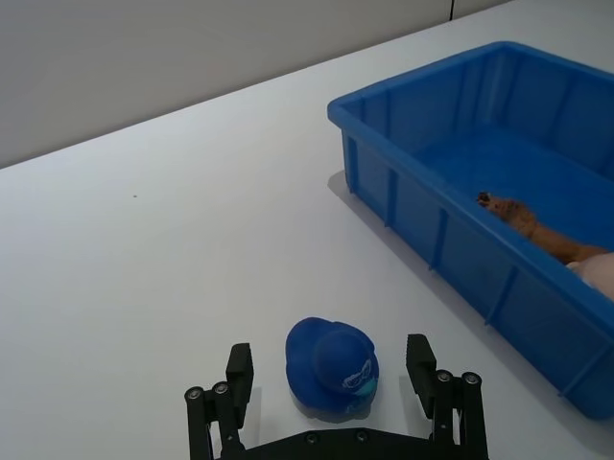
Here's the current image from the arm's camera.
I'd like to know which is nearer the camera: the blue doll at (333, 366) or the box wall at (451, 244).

The blue doll is the nearer one.

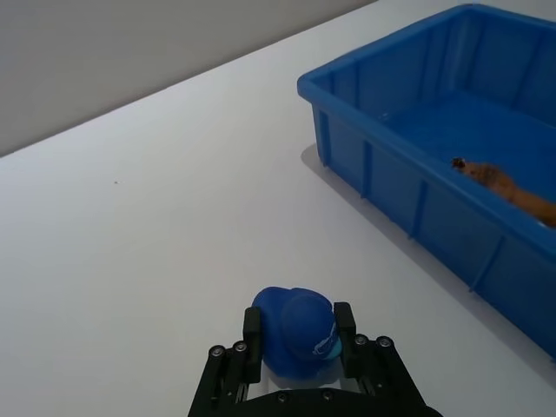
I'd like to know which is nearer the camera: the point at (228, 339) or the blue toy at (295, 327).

The blue toy at (295, 327) is the nearer one.

